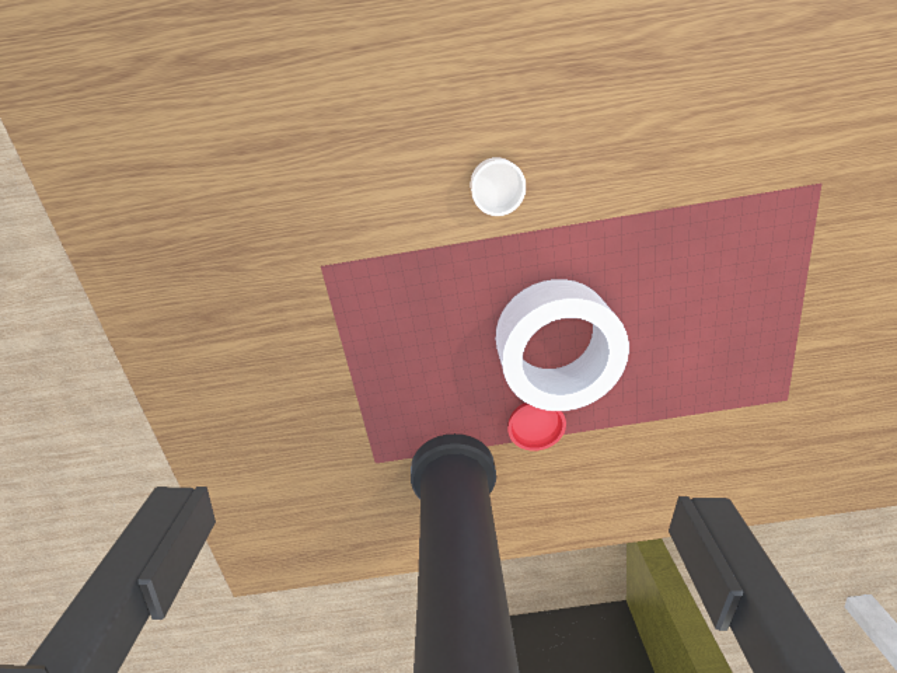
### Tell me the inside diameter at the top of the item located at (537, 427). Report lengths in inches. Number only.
2.0

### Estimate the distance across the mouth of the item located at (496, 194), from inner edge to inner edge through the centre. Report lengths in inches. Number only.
1.5

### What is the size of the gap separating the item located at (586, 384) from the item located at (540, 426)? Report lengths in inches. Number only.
0.6

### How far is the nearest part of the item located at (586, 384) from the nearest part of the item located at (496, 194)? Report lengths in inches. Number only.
3.0

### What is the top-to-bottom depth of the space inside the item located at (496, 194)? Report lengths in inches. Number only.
0.8

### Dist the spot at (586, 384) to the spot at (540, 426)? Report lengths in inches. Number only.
3.5

